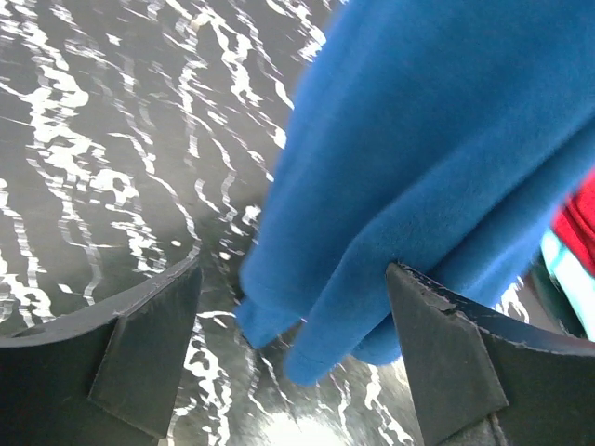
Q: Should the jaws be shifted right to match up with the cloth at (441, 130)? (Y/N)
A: Y.
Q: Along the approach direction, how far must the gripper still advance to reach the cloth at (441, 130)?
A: 3 centimeters along the approach axis.
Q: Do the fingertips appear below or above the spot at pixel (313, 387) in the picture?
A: The fingertips appear above the spot at pixel (313, 387) in the picture.
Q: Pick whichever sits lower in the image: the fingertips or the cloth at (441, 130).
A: The fingertips are lower in the image.
